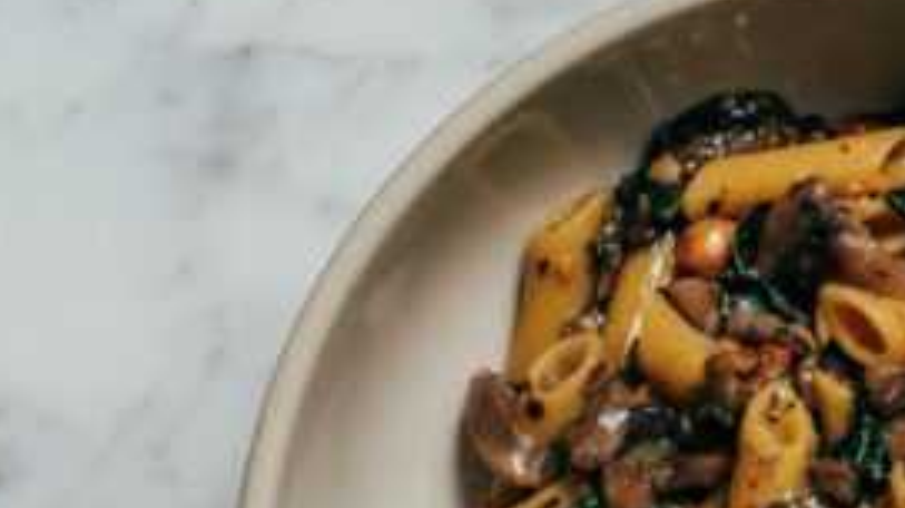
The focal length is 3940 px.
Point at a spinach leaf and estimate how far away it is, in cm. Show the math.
Position in the image: (726, 125)
Edge pixels: (642, 148), (799, 115)
Apparent size = √((799 − 642)² + (148 − 115)²) = 160 px
Physical size ≈ 2.8 cm
Distance from the camera = focal length × physical size / apparent size = 3940 × 2.8 / 160 = 69.0 cm
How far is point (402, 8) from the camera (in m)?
0.74
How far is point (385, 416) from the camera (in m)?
0.68
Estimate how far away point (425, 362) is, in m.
0.68
